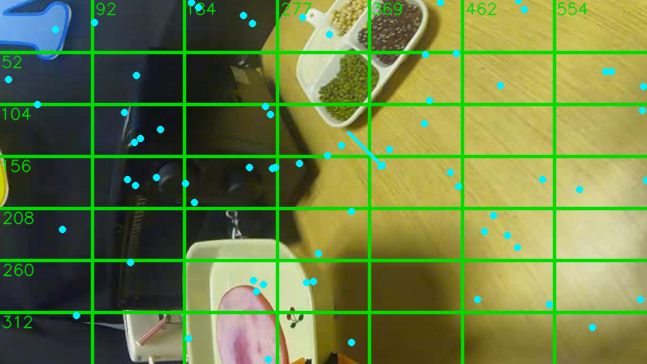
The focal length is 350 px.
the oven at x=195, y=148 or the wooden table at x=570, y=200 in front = The wooden table
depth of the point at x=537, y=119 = 0.178 meters
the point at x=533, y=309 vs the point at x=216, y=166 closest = The point at x=533, y=309
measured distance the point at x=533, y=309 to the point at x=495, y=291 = 0.029 meters
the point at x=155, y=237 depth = 0.323 meters
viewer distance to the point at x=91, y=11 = 0.356 meters
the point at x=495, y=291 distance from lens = 0.183 meters
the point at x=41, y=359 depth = 0.592 meters
